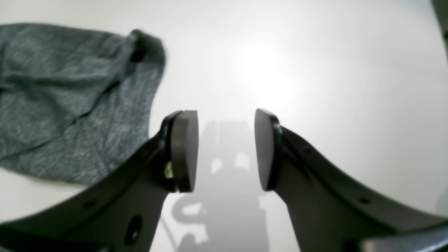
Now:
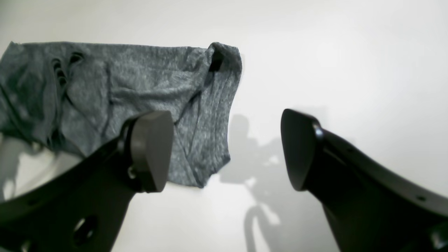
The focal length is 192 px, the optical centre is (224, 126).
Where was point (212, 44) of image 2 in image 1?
[134, 31]
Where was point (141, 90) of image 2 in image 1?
[38, 74]
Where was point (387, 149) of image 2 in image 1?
hidden
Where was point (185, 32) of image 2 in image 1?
[102, 16]
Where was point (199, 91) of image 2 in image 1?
[117, 80]
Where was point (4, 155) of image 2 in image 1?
out of view
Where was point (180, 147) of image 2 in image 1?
[91, 143]
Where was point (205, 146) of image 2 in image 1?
[123, 140]
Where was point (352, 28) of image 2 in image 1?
[264, 38]
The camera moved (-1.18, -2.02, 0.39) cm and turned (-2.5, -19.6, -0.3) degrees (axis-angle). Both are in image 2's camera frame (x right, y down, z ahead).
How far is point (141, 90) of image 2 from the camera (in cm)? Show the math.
In image 1: (38, 74)
Lens distortion: small
With the camera's turn undone = (38, 74) rotated by (2.5, 19.6, 0.3) degrees = (136, 76)
Shift in y = 76 − 90 = -14 px
Pixels from centre = 76 − 126 = -50 px
Depth = (focal length × move down − pixels from centre × move ahead) / shift = (192 × (-2.02) − (-50) × 0.39) / (-14) = (-387.84 − (-19.5)) / (-14) = -368.34 / (-14) = 26.3 cm
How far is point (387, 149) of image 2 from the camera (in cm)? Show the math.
In image 1: hidden, so can't triangulate
Depth by eye ≈ 22.3 cm
